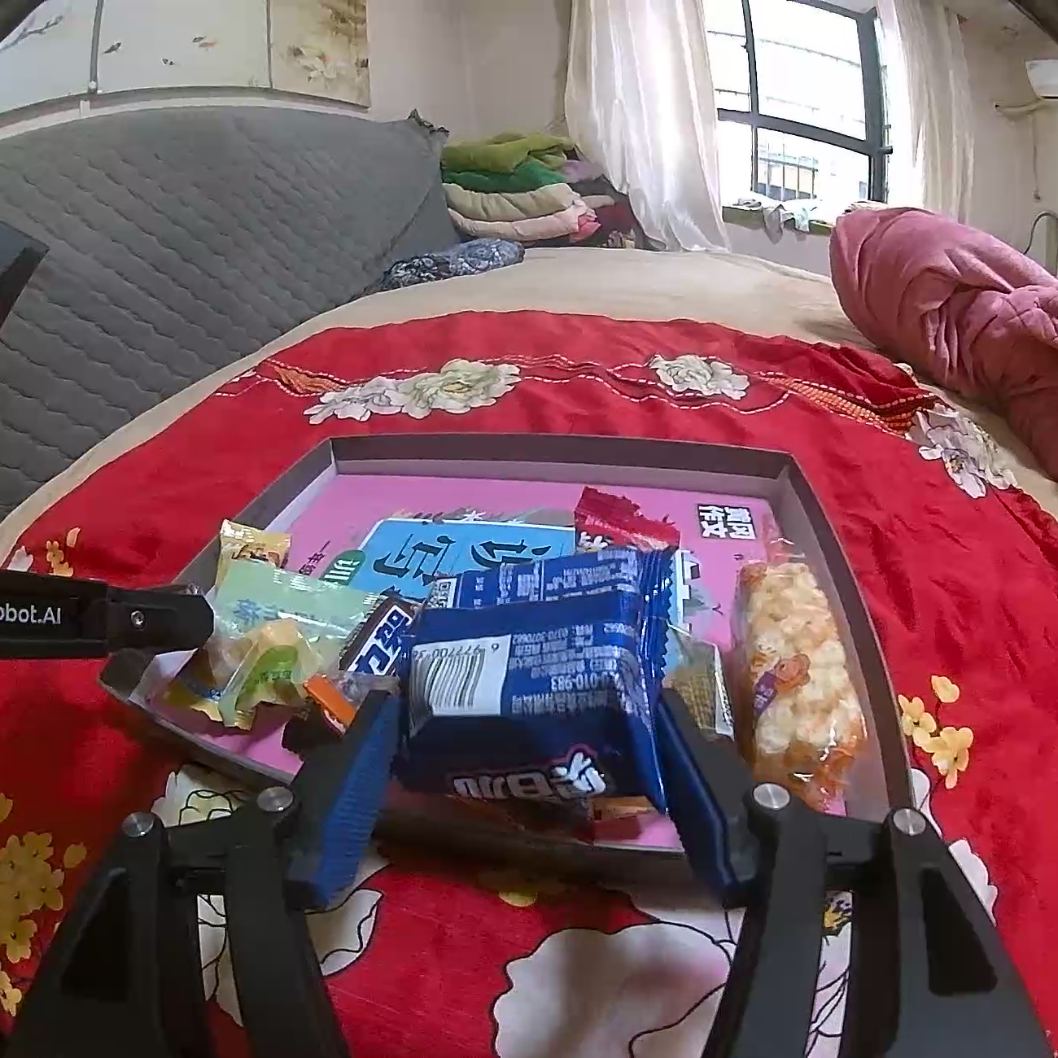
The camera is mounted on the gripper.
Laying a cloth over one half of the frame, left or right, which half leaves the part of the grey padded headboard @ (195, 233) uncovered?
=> right
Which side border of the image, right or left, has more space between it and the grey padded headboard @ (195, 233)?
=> right
